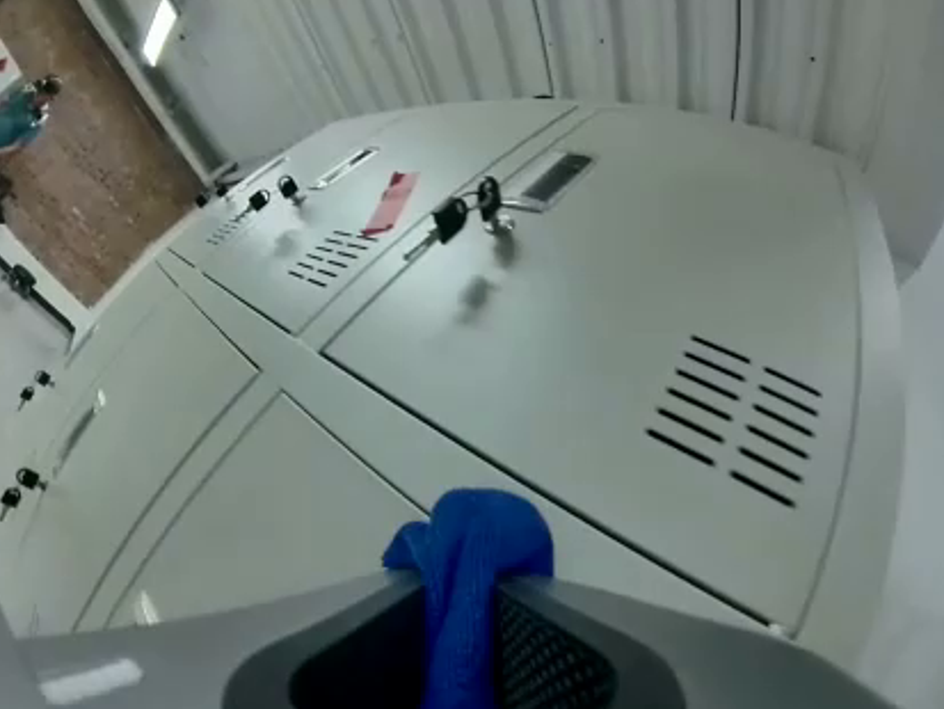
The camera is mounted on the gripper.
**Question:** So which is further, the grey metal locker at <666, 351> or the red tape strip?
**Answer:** the red tape strip

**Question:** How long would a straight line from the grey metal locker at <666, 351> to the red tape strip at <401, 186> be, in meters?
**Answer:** 0.269 m

